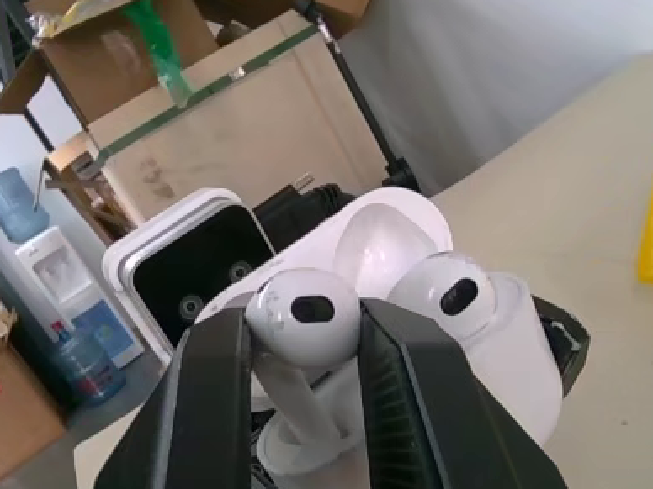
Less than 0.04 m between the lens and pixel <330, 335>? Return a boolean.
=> false
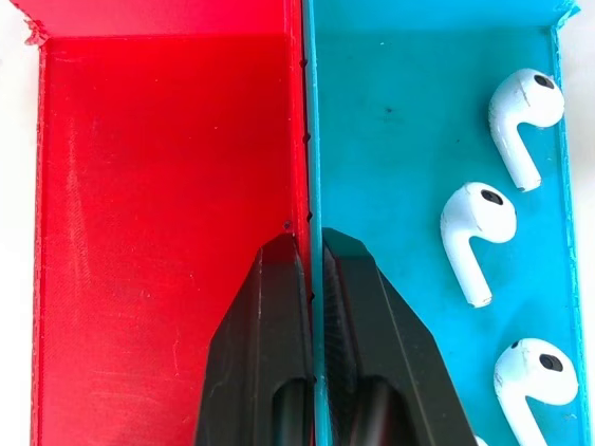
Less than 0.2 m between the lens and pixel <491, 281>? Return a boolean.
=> true
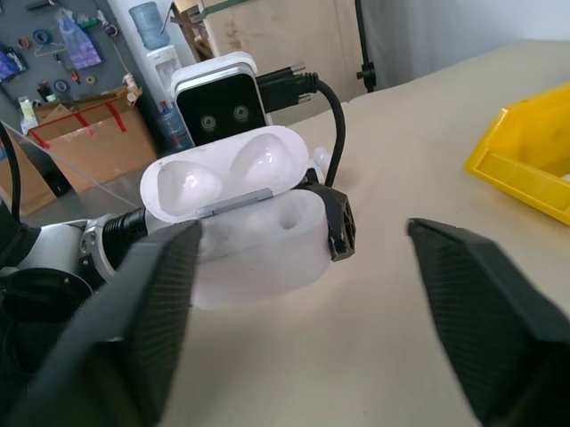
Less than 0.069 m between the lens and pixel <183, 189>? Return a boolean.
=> false
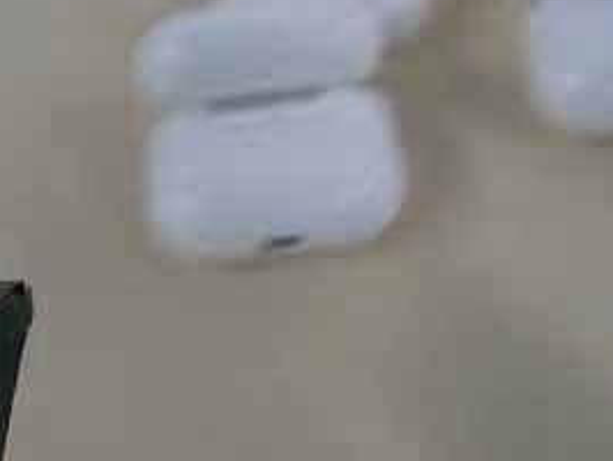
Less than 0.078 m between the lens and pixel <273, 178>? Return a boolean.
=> false
